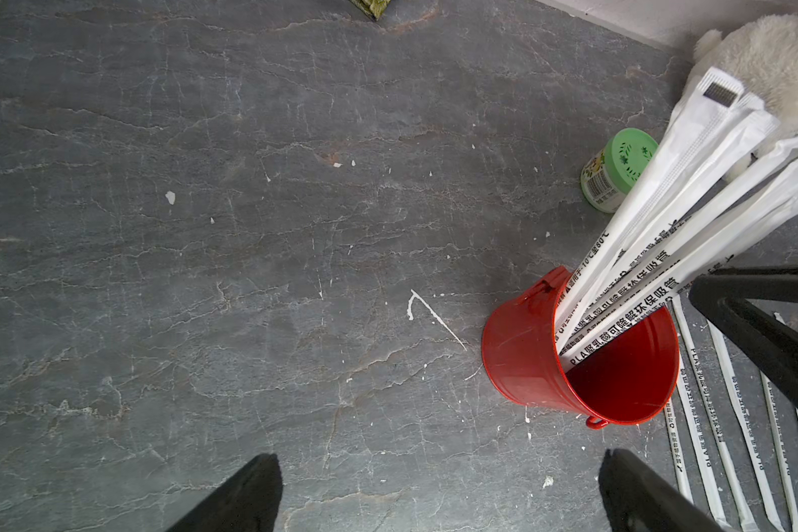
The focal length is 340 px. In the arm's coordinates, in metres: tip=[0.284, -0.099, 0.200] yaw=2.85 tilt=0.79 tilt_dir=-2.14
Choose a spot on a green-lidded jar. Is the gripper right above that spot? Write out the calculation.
Green-lidded jar: at (612, 170)
Spot straight below the gripper: (378, 421)
Gap right in the picture ≈ 0.210 m
Gap up in the picture ≈ 0.213 m
Picture right, in the arm's axes = (cos(yaw), sin(yaw)) = (cos(2.85), sin(2.85)) = (-0.958, 0.287)
Picture up, in the arm's axes = (-sin(yaw), cos(yaw)) = (-0.287, -0.958)
Move = gap right * picture right + gap up * picture up = 0.210 * (-0.958, 0.287) + 0.213 * (-0.287, -0.958) = (-0.262, -0.144) m
Target = tip + move = (0.284, -0.099) + (-0.262, -0.144) = (0.022, -0.243) m
Length of the move = sqrt((-0.262)^2 + (-0.144)^2) = 0.299 m
Lined up (within 0.02 m)? 0.299 >= 0.02, so no
